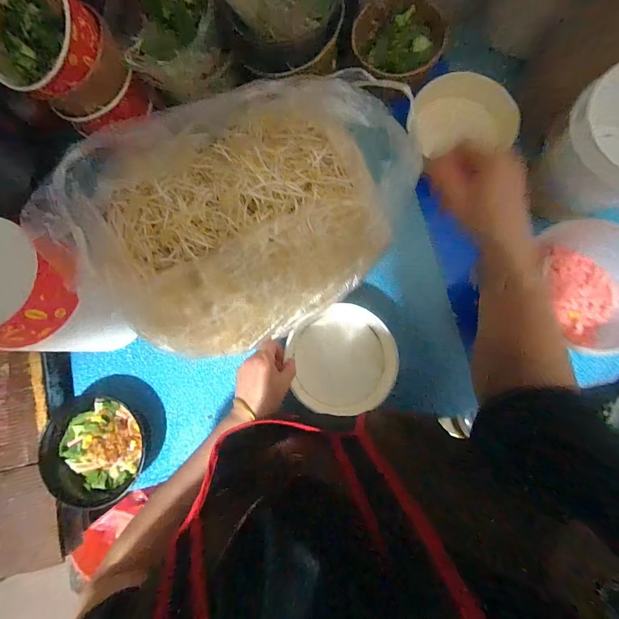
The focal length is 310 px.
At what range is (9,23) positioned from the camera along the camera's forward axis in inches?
15.65

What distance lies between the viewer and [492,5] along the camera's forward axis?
47.6cm

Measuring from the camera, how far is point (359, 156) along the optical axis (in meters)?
0.381

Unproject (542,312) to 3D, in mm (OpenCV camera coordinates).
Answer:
(210, 2, 277)

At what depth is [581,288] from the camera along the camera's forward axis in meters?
0.404

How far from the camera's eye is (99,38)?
424 millimetres

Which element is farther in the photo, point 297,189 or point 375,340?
point 375,340

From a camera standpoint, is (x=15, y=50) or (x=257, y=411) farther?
(x=15, y=50)

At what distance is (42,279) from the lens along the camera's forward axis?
0.342 metres

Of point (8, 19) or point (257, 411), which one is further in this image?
point (8, 19)

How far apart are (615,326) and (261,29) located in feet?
2.028

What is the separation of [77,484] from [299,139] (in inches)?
24.04

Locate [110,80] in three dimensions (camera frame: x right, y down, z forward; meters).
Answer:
(-0.294, -0.339, 0.455)

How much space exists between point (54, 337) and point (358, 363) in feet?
1.336

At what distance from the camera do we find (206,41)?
42.4cm

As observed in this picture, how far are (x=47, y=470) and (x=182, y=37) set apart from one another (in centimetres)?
65.1

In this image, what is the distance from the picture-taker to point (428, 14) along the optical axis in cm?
50.4

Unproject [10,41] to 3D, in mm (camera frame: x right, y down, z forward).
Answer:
(-394, -353, 405)

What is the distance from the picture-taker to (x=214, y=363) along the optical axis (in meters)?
0.517

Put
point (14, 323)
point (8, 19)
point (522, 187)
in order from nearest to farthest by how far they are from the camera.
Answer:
point (522, 187) → point (14, 323) → point (8, 19)

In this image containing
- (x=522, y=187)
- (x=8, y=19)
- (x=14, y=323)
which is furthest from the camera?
(x=8, y=19)

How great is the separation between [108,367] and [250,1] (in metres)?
0.588

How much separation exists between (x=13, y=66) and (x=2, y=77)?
25mm
